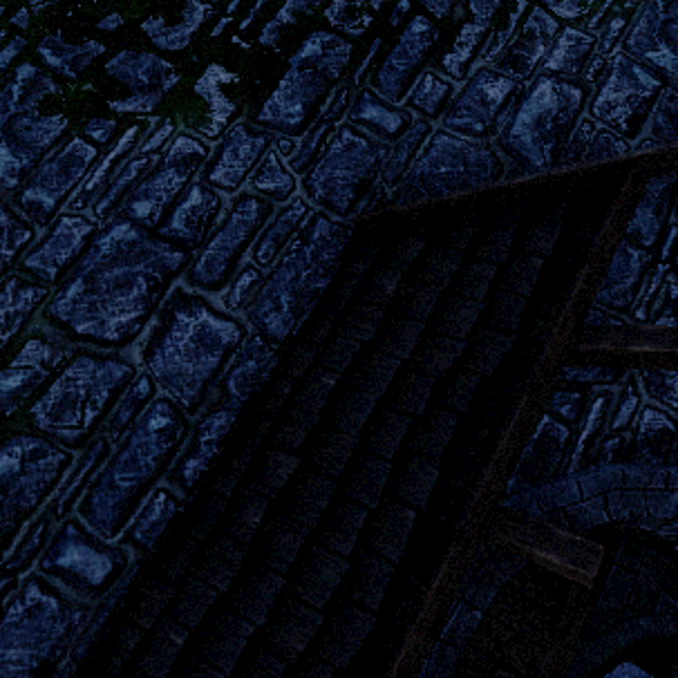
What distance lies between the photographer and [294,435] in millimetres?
4050

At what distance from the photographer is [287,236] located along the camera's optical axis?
4688 mm

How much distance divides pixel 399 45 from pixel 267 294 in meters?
2.23

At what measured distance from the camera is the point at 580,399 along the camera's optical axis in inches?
186

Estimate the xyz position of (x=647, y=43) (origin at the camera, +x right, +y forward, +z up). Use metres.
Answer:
(2.33, 5.82, 2.27)

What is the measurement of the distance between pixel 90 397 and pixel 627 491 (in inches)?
128

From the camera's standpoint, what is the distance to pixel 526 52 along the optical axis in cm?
557

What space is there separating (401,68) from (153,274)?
2407mm

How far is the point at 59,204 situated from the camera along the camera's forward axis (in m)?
4.43

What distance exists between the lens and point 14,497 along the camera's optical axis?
3.83m

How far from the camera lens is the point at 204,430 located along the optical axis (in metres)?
4.17

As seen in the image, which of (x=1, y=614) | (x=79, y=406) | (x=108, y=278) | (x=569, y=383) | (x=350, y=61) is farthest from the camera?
(x=350, y=61)

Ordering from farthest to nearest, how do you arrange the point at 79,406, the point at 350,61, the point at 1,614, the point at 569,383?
1. the point at 350,61
2. the point at 569,383
3. the point at 79,406
4. the point at 1,614

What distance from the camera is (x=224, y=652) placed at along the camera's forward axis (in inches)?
137

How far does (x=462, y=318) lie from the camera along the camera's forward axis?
4167mm

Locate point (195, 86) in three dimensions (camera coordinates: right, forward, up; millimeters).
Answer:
(-1017, 4909, 1752)

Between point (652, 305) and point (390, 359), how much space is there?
6.70 feet

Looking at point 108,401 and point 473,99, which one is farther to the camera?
point 473,99

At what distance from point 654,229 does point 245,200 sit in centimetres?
287

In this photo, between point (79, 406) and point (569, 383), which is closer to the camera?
point (79, 406)

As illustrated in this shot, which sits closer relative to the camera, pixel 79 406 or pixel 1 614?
pixel 1 614

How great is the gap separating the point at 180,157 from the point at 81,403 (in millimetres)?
1773

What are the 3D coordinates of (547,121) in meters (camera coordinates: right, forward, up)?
(1.47, 5.39, 1.57)
